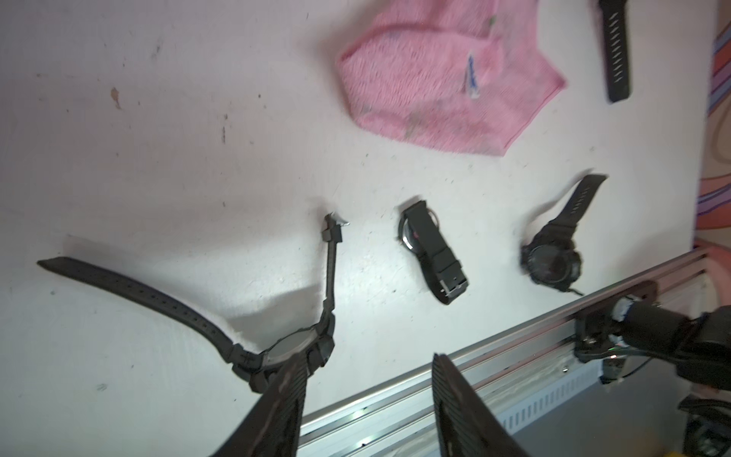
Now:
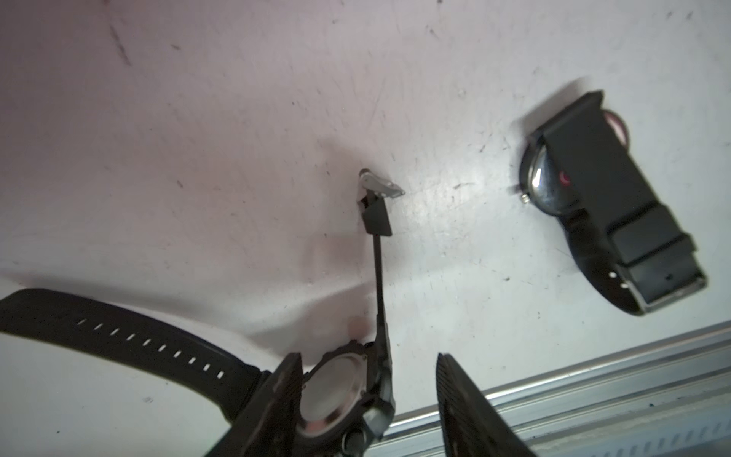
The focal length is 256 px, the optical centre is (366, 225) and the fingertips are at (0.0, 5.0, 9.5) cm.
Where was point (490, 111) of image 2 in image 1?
[385, 200]
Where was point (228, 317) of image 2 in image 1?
[217, 300]
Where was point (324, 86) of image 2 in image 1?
[315, 174]
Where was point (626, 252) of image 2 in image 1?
[439, 266]
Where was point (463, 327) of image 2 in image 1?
[370, 323]
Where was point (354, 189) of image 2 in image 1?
[320, 225]
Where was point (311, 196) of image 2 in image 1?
[297, 225]
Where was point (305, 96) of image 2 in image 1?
[306, 176]
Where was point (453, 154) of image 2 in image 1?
[369, 216]
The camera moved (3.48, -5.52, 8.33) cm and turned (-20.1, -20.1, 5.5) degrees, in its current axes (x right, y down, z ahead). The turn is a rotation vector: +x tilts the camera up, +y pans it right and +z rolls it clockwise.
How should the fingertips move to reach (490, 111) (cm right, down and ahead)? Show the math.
Same point in image 1: (385, 200)
Lens distortion: small
With the camera's turn undone = (385, 200) rotated by (20.1, 20.1, -5.5) degrees = (482, 86)
Disparity in y = 86 - 111 = -25 px
Pixels from centre = 86 - 225 = -139 px
Depth = (focal length * move down - pixels from centre * move ahead) / disparity = (256 * (-5.52) - (-139) * 8.33) / (-25) = (-1413.12 - (-1157.87)) / (-25) = -255.25 / (-25) = 10.2 cm
Right of the camera: about 4.9 cm
Down from the camera: about -4.3 cm
Offset = (right, down, depth) - fingertips = (4.9, -4.3, 10.2) - (0.0, 5.0, 9.5) = (4.9, -9.3, 0.7) cm
Is that point where the fingertips would close? no
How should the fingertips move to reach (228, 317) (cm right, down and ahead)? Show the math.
Same point in image 1: (217, 300)
Lens distortion: small
With the camera's turn undone = (217, 300) rotated by (20.1, 20.1, -5.5) degrees = (327, 212)
Disparity in y = 212 - 317 = -105 px
Pixels from centre = 212 - 225 = -13 px
Depth = (focal length * move down - pixels from centre * move ahead) / disparity = (256 * (-5.52) - (-13) * 8.33) / (-105) = (-1413.12 - (-108.29)) / (-105) = -1304.83 / (-105) = 12.4 cm
Right of the camera: about -6.7 cm
Down from the camera: about 4.2 cm
Offset = (right, down, depth) - fingertips = (-6.7, 4.2, 12.4) - (0.0, 5.0, 9.5) = (-6.7, -0.8, 2.9) cm
Is that point where the fingertips would close? no
